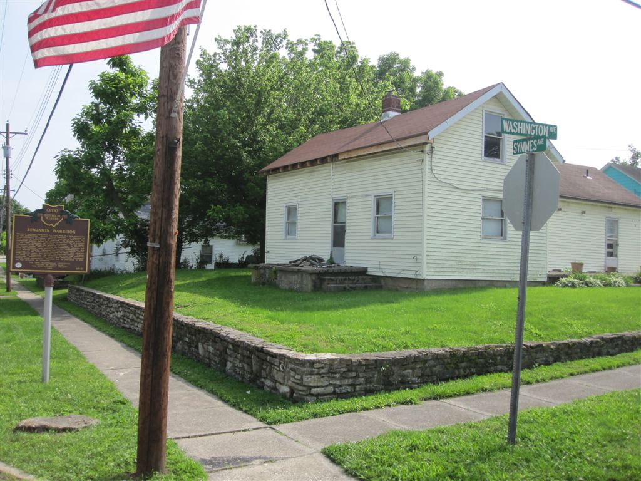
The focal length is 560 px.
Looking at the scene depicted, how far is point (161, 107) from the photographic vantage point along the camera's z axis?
195 inches

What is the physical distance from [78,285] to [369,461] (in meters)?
20.6

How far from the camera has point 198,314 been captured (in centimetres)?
1191

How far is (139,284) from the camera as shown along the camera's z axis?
20.4m

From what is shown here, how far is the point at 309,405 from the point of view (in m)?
6.88

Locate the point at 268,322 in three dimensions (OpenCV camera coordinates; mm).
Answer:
(-972, 1519, 10352)

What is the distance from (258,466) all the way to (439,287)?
10.9 m

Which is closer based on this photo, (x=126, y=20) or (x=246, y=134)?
(x=126, y=20)

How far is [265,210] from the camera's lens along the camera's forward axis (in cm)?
2619

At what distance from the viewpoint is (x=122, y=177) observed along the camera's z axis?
84.6 ft

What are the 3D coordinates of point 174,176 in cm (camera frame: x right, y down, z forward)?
(-130, -57, 496)

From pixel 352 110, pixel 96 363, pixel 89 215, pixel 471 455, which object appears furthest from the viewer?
pixel 352 110

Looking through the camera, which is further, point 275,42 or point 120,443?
point 275,42

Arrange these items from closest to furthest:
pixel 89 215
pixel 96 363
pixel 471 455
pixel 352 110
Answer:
pixel 471 455, pixel 96 363, pixel 89 215, pixel 352 110

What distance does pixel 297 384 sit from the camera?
7.11m

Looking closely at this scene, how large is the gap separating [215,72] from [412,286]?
1763 centimetres

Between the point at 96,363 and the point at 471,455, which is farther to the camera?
the point at 96,363

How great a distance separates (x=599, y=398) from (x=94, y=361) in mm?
8244

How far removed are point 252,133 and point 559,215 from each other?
13967 mm

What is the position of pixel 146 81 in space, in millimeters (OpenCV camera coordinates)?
(-7889, -7180, 25188)

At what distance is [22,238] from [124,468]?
5.22m

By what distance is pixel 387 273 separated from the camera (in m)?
15.9

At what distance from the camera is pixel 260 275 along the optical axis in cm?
1812
